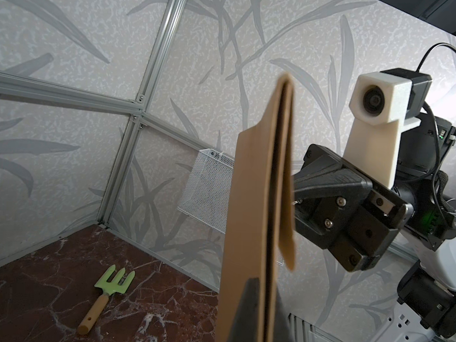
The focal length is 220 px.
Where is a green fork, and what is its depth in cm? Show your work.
Location: (111, 287)
Edge pixels: (77, 327), (125, 269)
Size in pixels = √((125 - 77)² + (327 - 269)²) = 75 px
Actual size ≈ 16.9 cm
Distance from the camera = focal length · actual size / size in pixels = 220 · 16.9 / 75 = 49.6 cm
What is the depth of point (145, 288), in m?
0.59
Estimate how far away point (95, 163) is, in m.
0.67
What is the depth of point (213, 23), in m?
0.68
